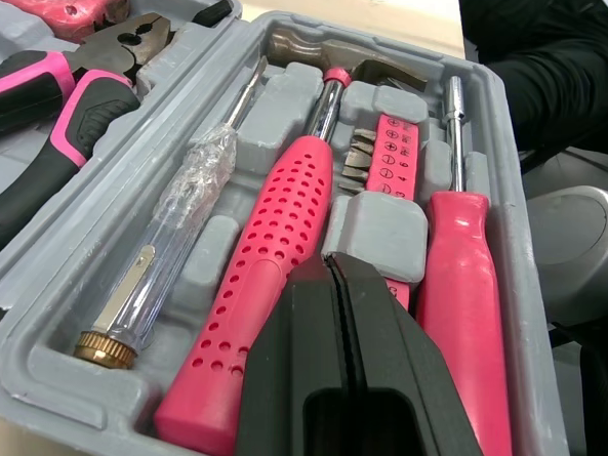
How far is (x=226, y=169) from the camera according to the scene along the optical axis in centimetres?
12.5

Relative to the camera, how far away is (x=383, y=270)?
4.20 inches

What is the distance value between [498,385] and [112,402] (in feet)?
0.264

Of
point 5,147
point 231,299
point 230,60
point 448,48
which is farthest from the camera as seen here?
point 448,48

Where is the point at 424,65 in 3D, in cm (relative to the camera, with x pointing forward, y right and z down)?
(18.5, 5.5, -7.5)

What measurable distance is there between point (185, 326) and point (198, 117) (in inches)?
2.81

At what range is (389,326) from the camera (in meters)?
0.065

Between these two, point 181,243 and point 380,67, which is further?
point 380,67

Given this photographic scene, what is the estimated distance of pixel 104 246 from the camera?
97 millimetres

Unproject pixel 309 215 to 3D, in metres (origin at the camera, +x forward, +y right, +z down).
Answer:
(0.116, 0.001, -0.004)

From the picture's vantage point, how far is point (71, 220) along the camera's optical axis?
97mm

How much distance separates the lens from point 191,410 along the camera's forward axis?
0.075 metres

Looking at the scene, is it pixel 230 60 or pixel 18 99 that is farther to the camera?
pixel 230 60

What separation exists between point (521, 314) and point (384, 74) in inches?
4.91

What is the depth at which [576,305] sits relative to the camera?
0.852 feet

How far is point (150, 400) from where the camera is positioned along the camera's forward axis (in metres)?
0.079

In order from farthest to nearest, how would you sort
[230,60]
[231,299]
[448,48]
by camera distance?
[448,48] > [230,60] > [231,299]

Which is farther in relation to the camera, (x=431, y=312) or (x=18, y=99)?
(x=18, y=99)

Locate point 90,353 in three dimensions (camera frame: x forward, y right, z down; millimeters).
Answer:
(83, -45, 27)

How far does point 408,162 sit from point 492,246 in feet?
0.132

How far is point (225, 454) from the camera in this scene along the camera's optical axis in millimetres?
74

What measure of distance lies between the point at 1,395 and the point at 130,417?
0.077ft
